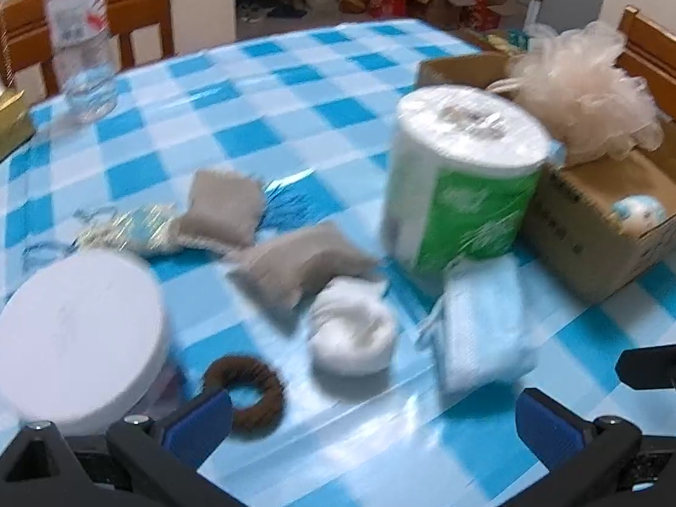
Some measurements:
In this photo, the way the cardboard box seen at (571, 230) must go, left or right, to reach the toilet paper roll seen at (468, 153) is left.
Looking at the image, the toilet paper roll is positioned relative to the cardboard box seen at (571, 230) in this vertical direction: up.
